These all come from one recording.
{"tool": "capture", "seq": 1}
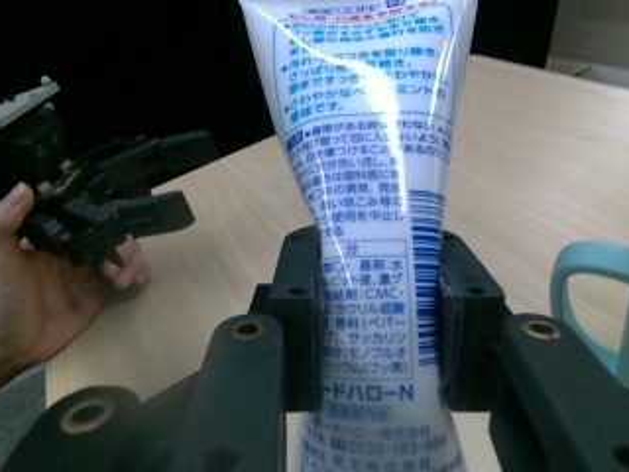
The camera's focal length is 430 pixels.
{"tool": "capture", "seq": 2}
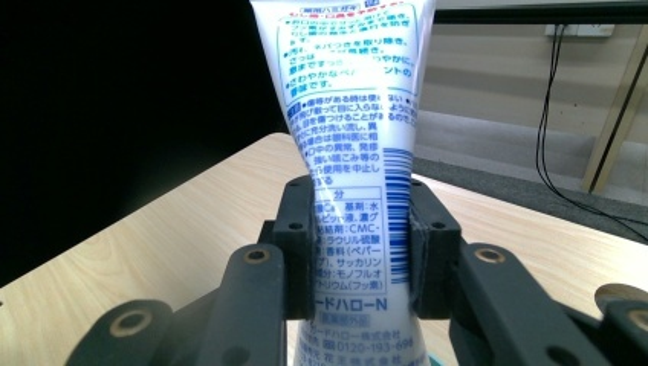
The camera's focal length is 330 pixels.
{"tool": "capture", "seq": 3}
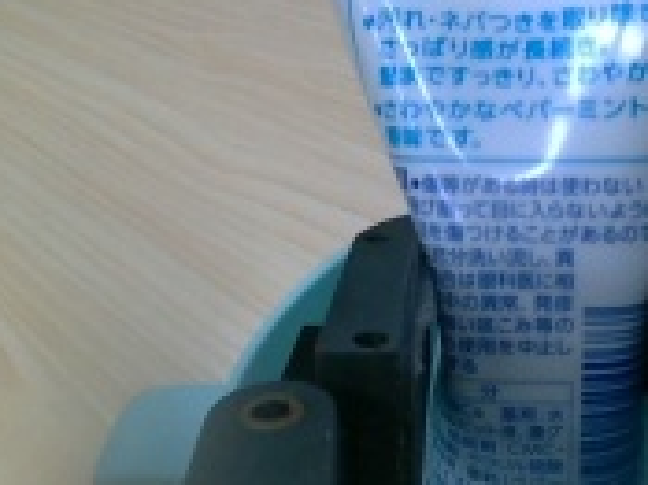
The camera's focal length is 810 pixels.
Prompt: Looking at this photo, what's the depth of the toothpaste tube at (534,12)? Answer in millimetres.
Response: 74

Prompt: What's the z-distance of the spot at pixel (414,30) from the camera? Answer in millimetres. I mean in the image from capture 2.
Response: 87

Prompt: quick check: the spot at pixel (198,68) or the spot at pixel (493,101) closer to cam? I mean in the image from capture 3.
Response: spot at pixel (493,101)

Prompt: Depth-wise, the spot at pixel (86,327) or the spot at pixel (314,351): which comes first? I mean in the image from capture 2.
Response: spot at pixel (314,351)

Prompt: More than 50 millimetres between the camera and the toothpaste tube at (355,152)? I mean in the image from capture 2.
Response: yes

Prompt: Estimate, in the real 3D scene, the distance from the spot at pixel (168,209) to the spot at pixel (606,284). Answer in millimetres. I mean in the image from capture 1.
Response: 274

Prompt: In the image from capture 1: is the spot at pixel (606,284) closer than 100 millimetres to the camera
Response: no

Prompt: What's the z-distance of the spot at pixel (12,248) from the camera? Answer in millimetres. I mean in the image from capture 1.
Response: 270

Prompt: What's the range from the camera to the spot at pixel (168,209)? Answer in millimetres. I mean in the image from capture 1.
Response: 250

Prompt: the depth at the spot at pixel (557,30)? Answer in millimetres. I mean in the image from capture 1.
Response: 1384

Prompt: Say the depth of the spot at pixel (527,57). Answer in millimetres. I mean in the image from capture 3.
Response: 74

